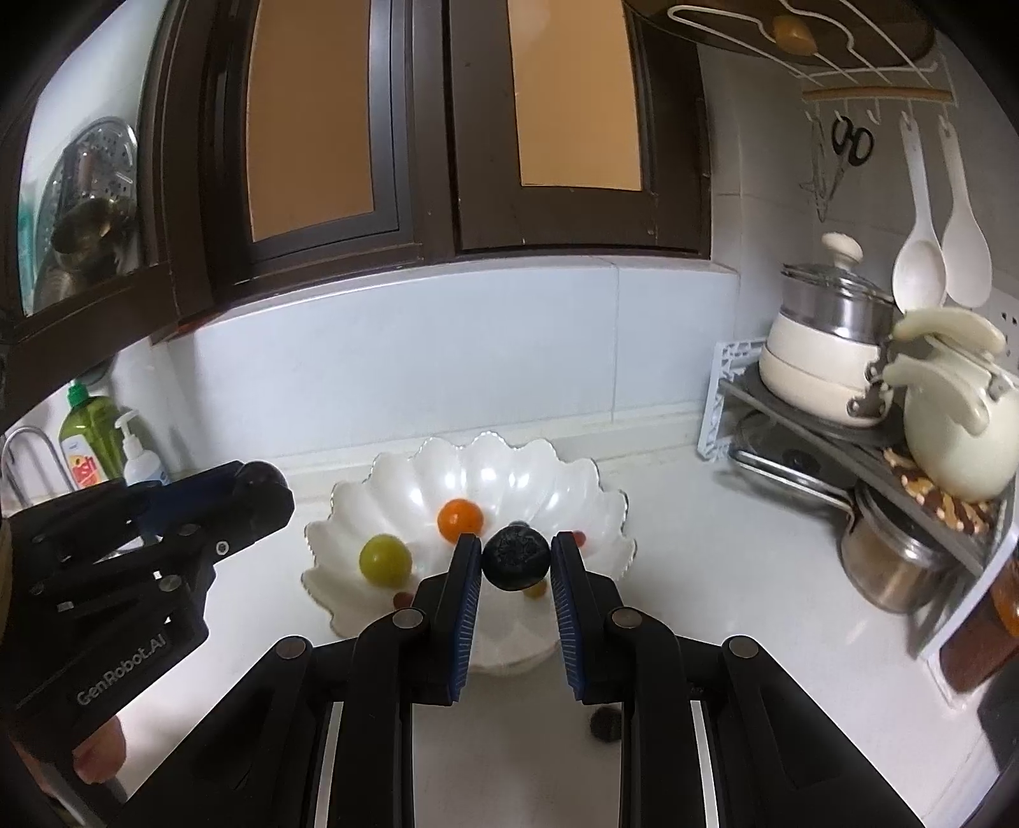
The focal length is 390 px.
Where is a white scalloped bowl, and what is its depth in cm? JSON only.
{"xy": [514, 484], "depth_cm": 42.2}
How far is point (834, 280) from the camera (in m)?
0.264
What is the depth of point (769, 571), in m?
0.318
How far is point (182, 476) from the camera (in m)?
0.419
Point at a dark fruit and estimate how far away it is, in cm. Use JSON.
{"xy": [514, 558], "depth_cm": 11.8}
